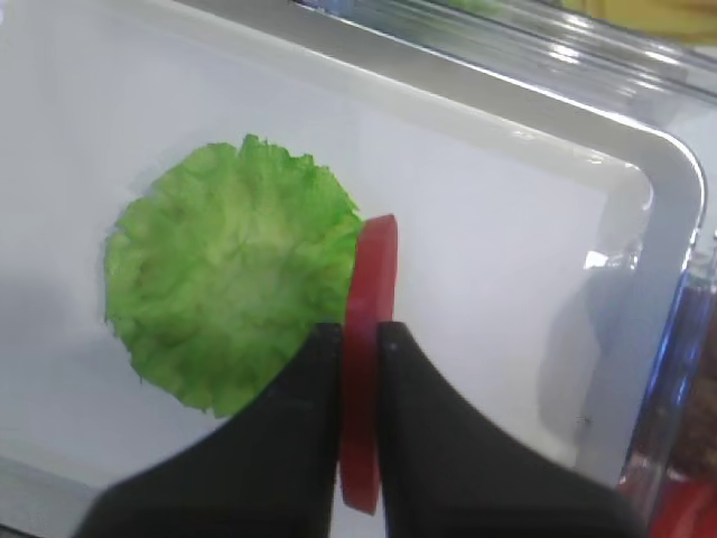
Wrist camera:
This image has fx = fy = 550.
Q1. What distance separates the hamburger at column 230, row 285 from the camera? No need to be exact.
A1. 24 cm

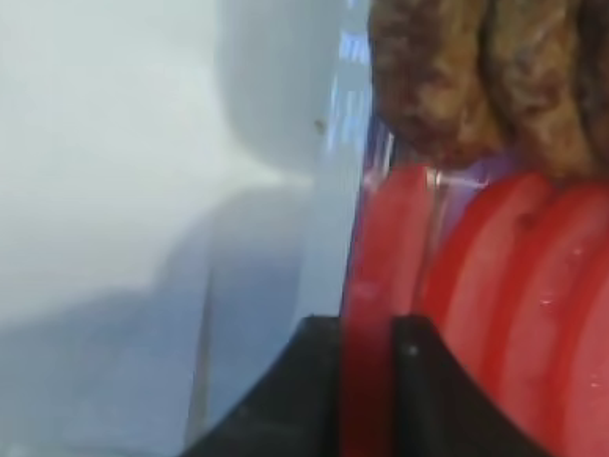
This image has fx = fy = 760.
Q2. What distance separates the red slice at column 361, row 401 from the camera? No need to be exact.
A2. 11 cm

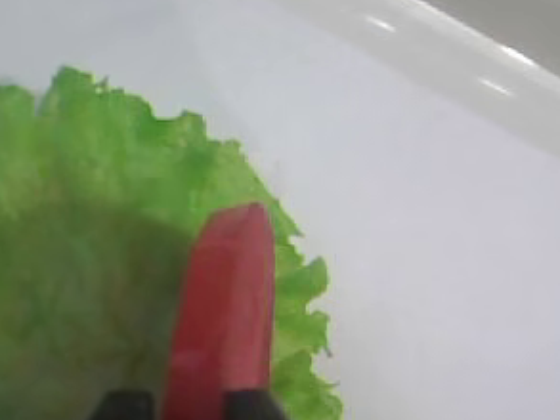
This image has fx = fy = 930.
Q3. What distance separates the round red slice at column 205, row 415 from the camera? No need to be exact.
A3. 11 cm

